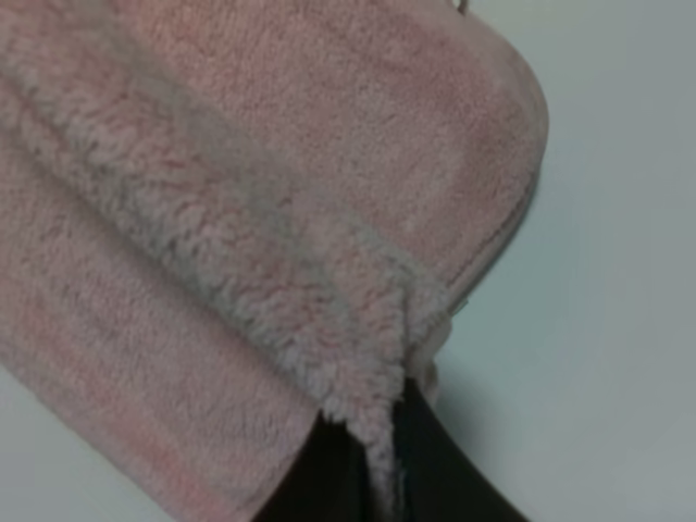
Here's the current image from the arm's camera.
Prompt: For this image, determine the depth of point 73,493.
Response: 8.4 inches

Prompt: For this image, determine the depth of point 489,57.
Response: 7.6 inches

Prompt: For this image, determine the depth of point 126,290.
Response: 7.8 inches

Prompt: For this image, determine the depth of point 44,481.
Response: 8.4 inches

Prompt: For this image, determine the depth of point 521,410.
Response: 8.5 inches

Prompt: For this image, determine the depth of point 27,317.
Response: 8.0 inches

